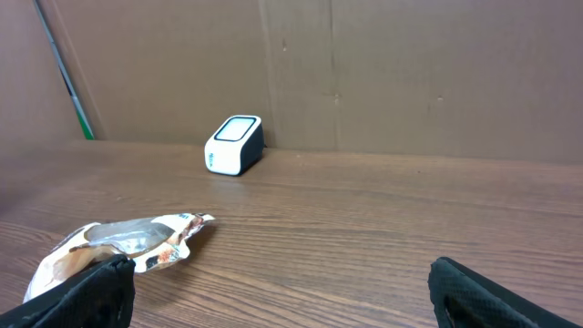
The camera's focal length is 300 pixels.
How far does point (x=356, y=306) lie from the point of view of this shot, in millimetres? 295 mm
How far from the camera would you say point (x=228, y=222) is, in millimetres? 450 mm
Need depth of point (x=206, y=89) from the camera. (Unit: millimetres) 724 mm
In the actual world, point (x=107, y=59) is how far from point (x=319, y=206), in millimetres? 756 mm
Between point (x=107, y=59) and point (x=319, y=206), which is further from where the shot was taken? point (x=107, y=59)
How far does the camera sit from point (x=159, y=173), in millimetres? 645 mm
